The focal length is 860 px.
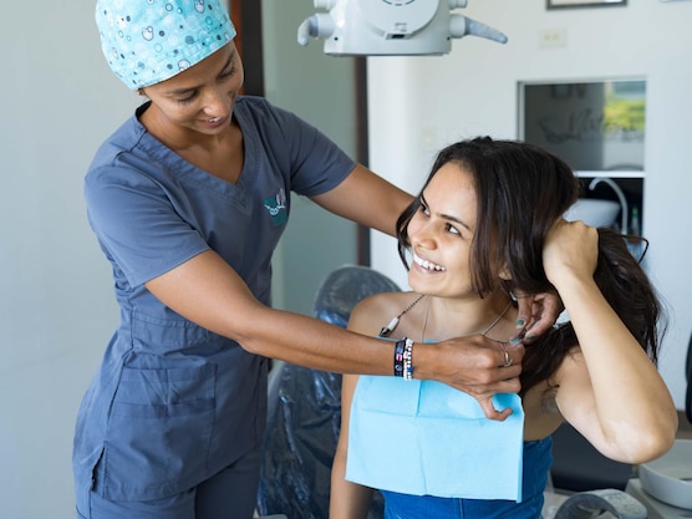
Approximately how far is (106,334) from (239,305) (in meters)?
1.14

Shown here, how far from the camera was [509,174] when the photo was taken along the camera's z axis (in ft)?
4.00

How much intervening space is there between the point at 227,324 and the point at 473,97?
2.99 metres

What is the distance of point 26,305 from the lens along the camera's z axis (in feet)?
6.11

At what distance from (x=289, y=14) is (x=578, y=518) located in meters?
2.27

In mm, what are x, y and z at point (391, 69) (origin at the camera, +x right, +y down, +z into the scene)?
(218, -914, 4144)

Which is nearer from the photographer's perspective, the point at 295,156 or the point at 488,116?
the point at 295,156

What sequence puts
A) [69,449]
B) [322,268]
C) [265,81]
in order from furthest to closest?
[322,268] → [265,81] → [69,449]

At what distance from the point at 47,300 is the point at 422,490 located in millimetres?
1051

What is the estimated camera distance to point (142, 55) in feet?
3.66

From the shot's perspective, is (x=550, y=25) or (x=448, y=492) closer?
(x=448, y=492)

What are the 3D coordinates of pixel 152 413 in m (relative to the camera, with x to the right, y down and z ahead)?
(-0.28, 0.23, 1.27)

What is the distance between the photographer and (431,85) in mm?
3969

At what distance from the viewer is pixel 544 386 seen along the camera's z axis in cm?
129

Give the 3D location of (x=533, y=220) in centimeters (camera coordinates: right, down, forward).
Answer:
(26, -5, 119)

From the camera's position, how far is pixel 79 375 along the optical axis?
2.06m

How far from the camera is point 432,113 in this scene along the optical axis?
399cm

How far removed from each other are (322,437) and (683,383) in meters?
2.62

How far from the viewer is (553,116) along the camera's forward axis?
13.0ft

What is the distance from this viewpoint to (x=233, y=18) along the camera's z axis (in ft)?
8.77

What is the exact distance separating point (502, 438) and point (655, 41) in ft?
9.29

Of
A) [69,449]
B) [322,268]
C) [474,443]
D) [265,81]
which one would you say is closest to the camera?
[474,443]

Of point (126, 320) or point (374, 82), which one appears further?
point (374, 82)
